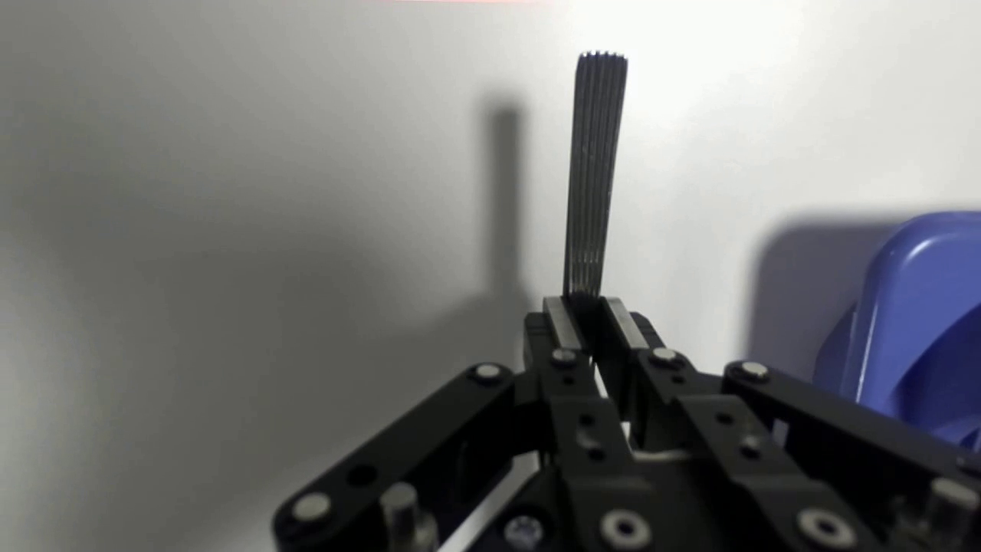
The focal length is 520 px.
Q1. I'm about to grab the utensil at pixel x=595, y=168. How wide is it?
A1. 0.012 m

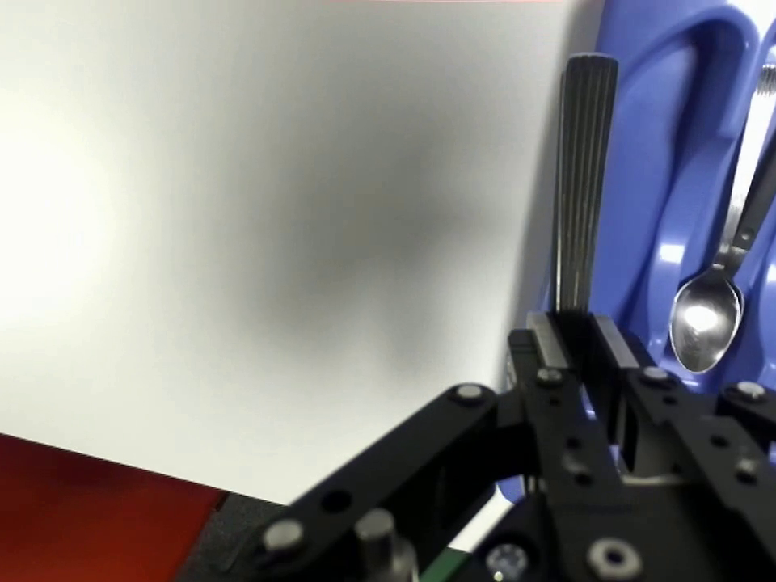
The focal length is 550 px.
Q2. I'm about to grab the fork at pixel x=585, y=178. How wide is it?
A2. 0.013 m

